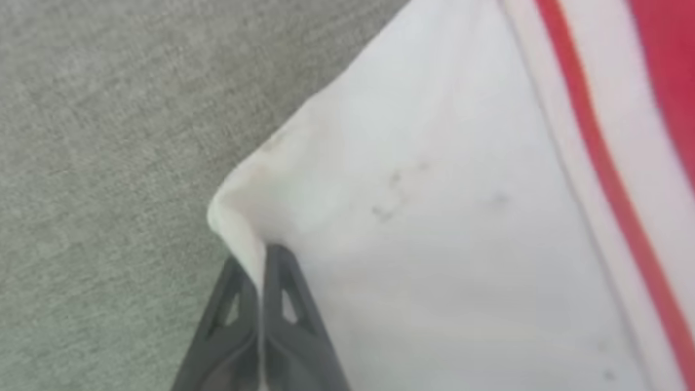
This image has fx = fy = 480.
does point <147, 134> exceed 8 cm in distance from the camera
Return a boolean.
true
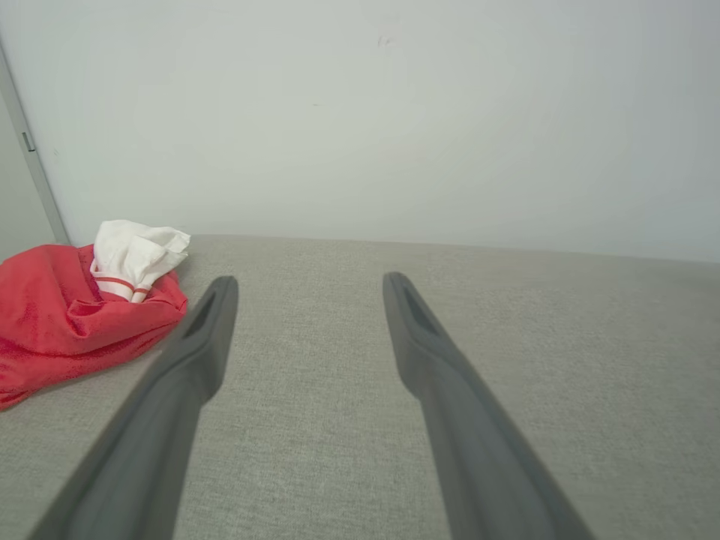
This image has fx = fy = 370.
does point <1, 65> exceed 40 cm in distance from the camera
Return a boolean.
true
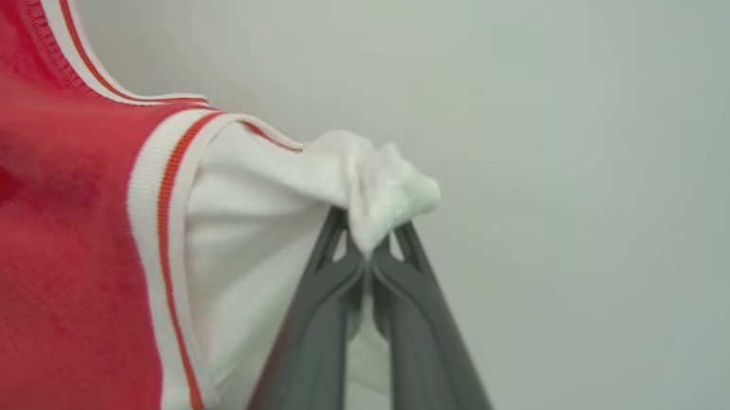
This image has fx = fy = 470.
does point <637, 259> exceed 20 cm in distance from the camera
Return a boolean.
true
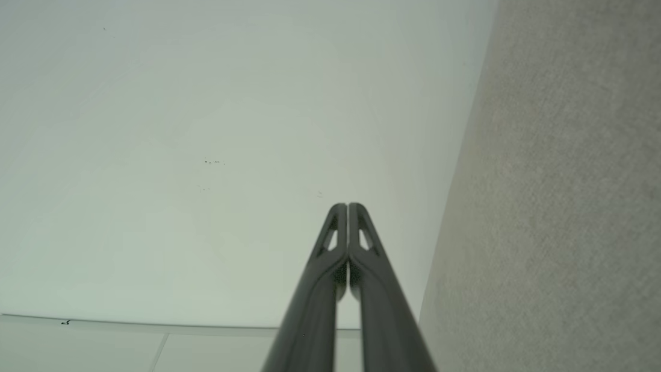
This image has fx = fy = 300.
does point <290, 34> exceed 100 cm in distance from the camera
Return a boolean.
false
